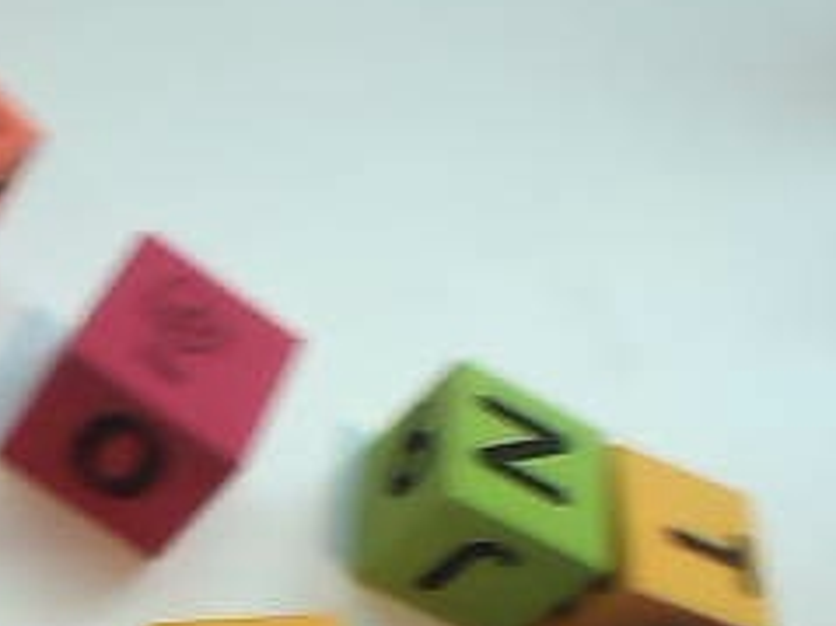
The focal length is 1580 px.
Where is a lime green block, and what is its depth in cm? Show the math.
Pixel: (484, 512)
Edges: (372, 450), (609, 568)
Size in the image = √((609 − 372)² + (568 − 450)²) = 265 px
True size ≈ 7.6 cm
Depth = focal length × true size ÷ size in the image = 1580 × 7.6 ÷ 265 = 45.3 cm
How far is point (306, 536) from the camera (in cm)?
44.4
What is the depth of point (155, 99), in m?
0.513
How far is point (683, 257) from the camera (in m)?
0.625
